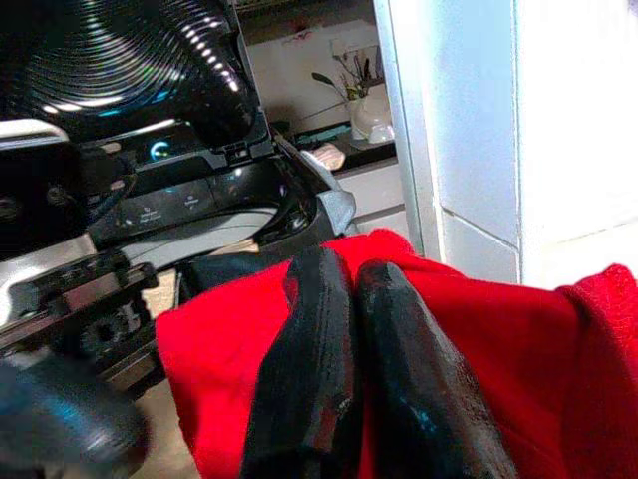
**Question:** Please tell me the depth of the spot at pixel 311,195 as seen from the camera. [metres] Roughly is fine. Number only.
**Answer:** 0.50

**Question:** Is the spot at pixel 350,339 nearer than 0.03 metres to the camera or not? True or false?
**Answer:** false

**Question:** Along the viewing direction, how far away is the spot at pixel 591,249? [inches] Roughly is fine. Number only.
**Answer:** 11

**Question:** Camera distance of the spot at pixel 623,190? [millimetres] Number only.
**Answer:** 276

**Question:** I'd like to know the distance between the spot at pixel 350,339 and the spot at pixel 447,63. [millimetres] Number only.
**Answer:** 299

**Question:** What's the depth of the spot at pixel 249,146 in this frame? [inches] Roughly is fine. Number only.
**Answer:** 29

